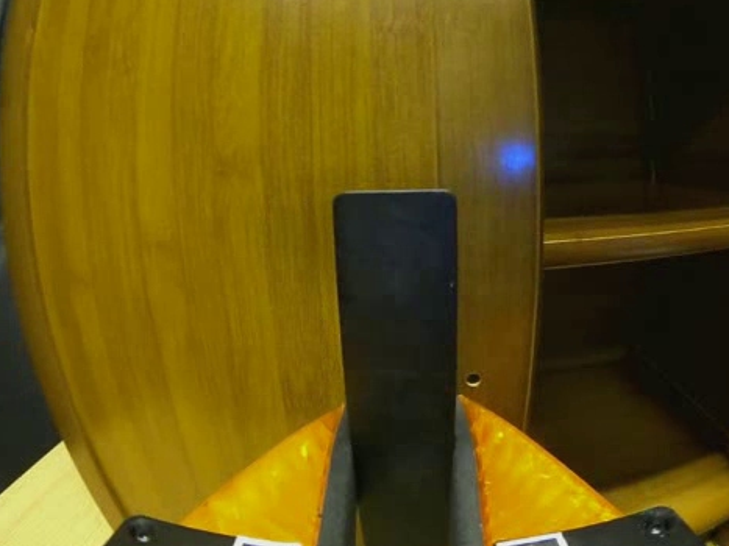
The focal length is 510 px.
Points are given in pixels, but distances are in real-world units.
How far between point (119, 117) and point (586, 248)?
19.6 cm

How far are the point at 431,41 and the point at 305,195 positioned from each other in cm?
7.5

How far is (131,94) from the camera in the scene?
17.1 centimetres

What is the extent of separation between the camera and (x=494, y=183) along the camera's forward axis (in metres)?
0.15

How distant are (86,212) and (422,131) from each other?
0.470 feet

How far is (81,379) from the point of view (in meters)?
0.21

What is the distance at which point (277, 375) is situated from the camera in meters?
0.20

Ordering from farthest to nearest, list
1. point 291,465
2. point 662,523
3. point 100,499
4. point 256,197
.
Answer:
1. point 100,499
2. point 256,197
3. point 291,465
4. point 662,523

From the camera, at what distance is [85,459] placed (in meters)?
0.23

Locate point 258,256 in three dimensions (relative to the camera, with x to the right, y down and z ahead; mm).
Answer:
(-40, -6, 183)

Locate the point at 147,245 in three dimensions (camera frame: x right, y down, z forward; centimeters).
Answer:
(-8.8, -1.0, 18.9)

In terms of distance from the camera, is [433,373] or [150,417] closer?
[433,373]

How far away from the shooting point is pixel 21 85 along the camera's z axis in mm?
172

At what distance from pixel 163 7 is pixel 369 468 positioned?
0.20 m

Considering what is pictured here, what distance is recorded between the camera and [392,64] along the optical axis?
15.3 centimetres

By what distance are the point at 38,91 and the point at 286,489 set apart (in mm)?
202

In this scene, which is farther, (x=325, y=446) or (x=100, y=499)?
(x=100, y=499)

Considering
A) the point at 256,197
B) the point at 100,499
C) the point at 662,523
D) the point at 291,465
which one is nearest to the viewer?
the point at 662,523

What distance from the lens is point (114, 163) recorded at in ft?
0.59

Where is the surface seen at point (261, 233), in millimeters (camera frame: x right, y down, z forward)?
(-38, -16, 181)

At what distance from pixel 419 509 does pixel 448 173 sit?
0.12 meters

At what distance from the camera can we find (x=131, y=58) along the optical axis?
0.545 ft
